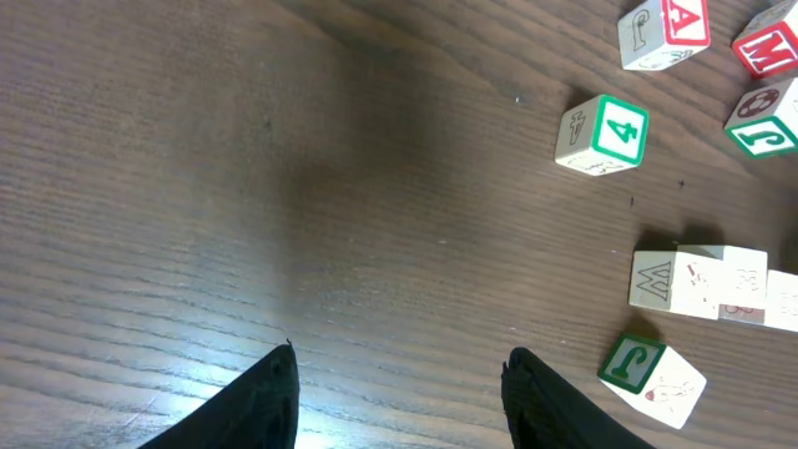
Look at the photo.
To land the fingertips on the green-edged cube at <763, 120>, translate the gripper 21cm right, 3cm up and 16cm forward.
Centering the tool tip on the green-edged block at <636, 354> calls for a sideways translation of 12cm right.
